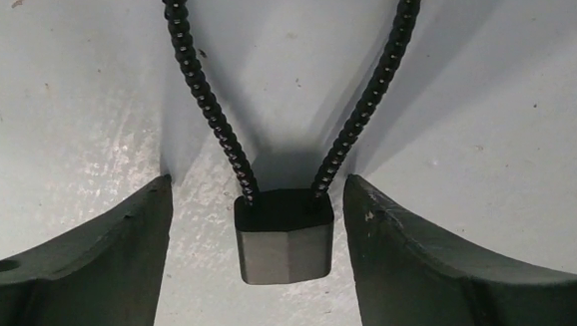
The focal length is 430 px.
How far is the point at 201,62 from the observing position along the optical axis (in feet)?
0.380

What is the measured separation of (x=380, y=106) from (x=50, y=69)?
3.79 inches

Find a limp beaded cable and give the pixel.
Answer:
[190, 62]

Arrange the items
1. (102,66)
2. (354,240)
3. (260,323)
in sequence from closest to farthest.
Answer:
(102,66)
(354,240)
(260,323)

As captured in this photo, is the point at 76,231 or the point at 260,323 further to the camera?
the point at 260,323

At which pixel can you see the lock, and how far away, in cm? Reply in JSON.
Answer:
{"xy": [283, 236], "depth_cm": 14.3}

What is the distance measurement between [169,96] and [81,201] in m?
0.061

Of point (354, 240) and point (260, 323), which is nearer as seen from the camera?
point (354, 240)

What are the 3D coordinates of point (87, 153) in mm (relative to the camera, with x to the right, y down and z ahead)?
(-66, -3, 137)

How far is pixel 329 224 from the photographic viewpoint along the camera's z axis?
0.478 ft

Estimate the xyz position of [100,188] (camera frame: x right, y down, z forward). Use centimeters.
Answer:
(-6.7, 0.9, 15.0)

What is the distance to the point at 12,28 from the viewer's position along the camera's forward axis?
105 mm

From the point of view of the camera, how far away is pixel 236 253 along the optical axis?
0.598 feet

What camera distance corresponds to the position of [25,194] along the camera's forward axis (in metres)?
0.149

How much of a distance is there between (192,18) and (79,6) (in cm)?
2.8

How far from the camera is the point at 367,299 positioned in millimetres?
121

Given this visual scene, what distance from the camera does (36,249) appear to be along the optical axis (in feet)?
0.274

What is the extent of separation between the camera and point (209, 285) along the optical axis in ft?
0.653

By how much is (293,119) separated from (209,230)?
0.211 feet
